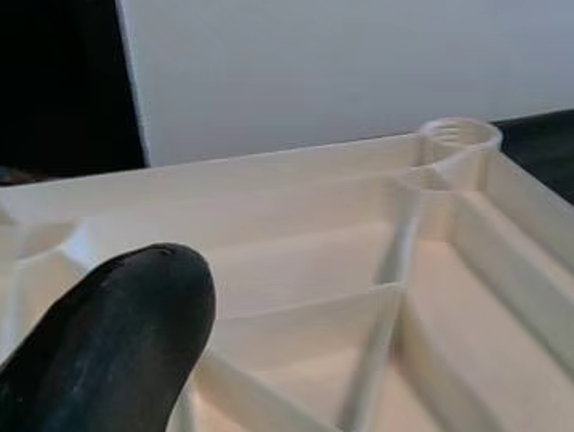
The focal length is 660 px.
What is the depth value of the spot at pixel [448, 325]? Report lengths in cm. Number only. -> 30.8
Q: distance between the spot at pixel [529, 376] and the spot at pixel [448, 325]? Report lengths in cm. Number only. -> 4.8
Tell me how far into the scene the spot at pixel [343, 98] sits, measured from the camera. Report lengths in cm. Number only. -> 60.3
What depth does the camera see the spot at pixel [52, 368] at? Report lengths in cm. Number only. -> 6.5
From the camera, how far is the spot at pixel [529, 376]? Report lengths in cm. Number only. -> 27.2
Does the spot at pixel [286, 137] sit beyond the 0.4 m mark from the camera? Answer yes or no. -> Yes
